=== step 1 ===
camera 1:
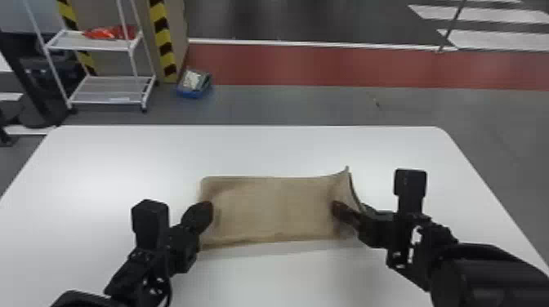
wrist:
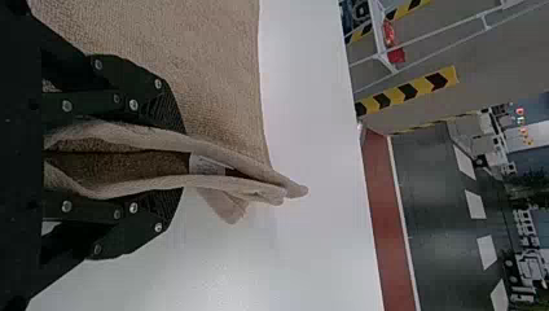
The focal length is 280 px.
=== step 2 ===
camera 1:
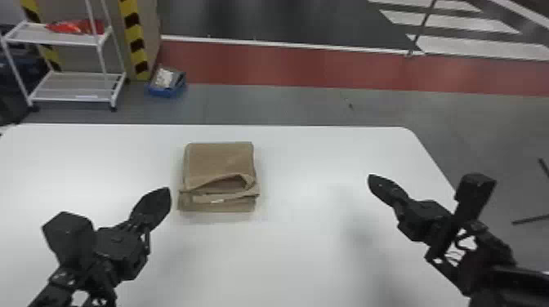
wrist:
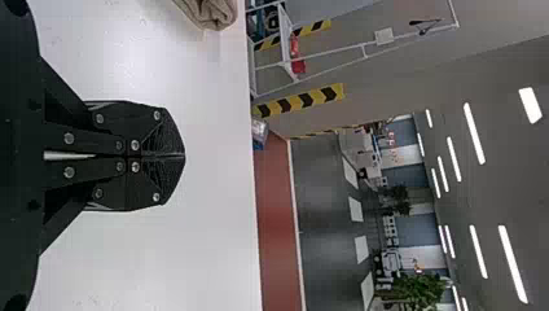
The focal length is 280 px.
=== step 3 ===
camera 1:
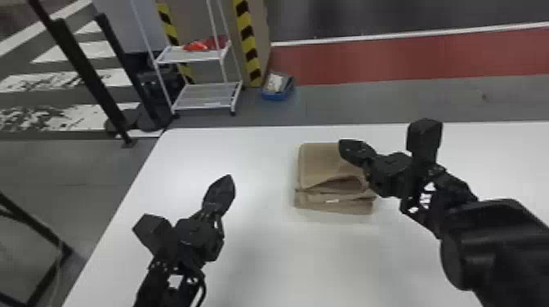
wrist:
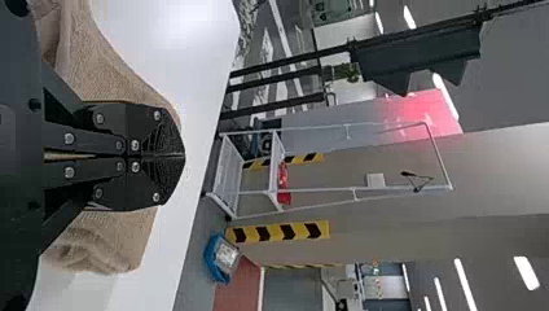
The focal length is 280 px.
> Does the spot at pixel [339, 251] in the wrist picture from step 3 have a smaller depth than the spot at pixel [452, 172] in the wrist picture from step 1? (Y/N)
Y.
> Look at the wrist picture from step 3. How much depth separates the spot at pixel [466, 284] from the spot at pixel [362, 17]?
Around 4.39 metres.
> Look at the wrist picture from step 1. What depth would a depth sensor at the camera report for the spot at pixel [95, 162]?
Around 0.16 metres.
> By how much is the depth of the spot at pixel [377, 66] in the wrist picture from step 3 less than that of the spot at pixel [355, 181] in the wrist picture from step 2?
6.26 metres.
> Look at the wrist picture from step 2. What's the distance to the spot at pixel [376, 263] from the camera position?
Around 8.69 metres.
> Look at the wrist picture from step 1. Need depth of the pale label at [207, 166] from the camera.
Around 0.21 metres.
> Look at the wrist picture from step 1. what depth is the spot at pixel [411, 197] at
Around 3.23 metres.
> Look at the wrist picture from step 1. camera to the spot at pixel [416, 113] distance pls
Around 2.29 metres.
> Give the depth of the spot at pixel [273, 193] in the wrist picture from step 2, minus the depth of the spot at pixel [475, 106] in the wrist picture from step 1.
0.66 metres.
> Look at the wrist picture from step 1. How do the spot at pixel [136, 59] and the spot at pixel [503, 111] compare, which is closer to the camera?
The spot at pixel [136, 59].
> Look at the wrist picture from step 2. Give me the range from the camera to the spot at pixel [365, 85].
Around 2.11 metres.
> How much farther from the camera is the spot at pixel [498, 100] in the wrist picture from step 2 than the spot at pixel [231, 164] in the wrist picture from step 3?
2.02 metres.
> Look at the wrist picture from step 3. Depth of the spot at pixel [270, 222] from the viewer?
Around 2.13 metres.
